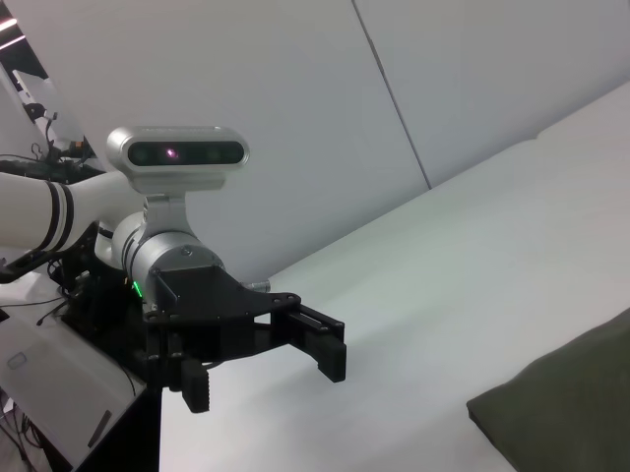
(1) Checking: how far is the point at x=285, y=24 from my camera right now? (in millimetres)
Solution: Looks like 801 mm.
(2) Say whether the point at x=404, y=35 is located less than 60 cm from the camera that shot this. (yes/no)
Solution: no
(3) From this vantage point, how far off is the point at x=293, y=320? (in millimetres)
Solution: Roughly 367 mm.
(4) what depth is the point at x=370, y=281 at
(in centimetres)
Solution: The camera is 68 cm from the point at x=370, y=281.
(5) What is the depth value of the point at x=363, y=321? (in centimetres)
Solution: Somewhere near 60 cm.
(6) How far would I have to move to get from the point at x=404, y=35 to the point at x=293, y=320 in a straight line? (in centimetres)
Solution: It's about 59 cm.
